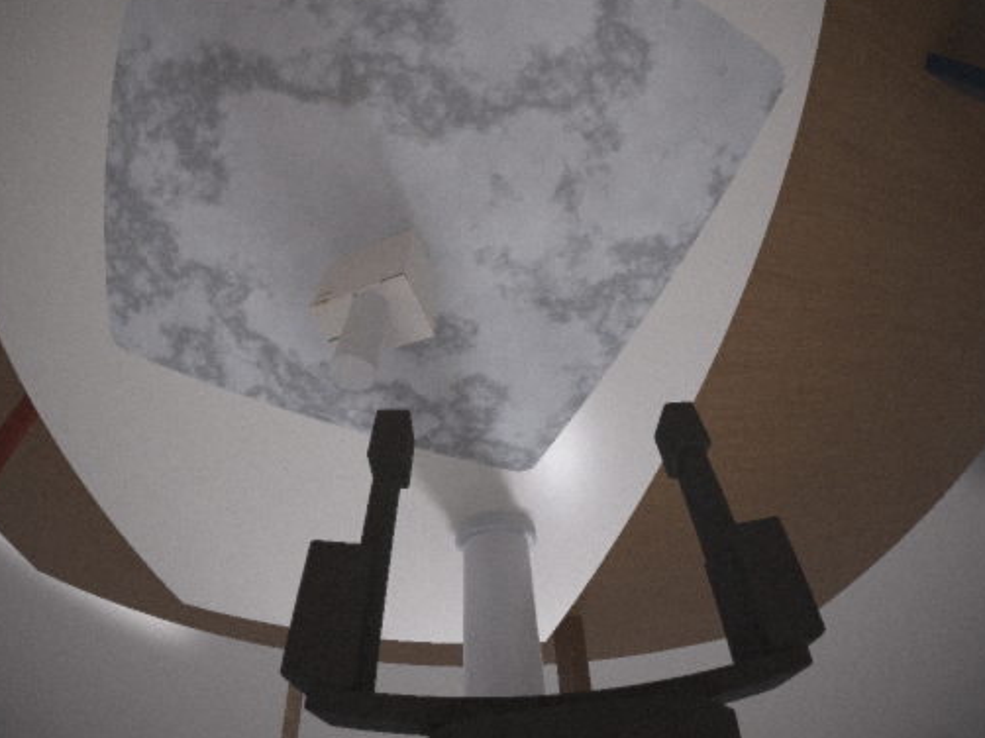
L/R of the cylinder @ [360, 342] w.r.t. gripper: left
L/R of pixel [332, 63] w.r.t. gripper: left
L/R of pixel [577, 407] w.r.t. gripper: right
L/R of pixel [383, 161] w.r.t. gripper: left
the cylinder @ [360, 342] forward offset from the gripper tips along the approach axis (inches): 2.8
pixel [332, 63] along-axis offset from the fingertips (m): 0.173
